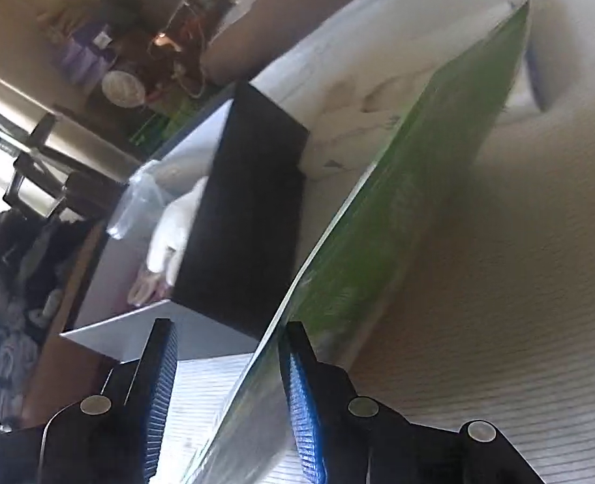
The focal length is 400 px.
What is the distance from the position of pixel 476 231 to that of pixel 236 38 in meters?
1.110

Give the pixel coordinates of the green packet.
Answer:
[397,194]

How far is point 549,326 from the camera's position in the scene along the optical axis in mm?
197

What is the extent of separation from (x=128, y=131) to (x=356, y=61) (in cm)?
174.3

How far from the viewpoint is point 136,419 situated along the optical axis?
7.3 centimetres

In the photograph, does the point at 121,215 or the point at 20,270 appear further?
the point at 20,270

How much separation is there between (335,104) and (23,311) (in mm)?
1073

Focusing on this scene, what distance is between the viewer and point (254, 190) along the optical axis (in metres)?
0.386

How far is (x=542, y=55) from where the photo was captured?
268mm

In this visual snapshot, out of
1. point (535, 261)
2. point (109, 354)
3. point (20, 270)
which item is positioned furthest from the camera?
point (20, 270)

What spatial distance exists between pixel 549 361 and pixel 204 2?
1.625m

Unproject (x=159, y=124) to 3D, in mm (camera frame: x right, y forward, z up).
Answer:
(-614, 1684, 533)

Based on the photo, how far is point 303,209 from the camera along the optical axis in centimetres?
43.2

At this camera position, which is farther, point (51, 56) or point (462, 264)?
point (51, 56)

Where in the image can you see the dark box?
[247,208]

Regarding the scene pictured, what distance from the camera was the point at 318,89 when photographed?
524mm

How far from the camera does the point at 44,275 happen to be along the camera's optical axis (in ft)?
3.314

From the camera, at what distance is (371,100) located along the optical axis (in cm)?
39.3

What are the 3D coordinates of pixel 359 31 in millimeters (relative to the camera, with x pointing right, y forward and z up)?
(99, 516, 296)
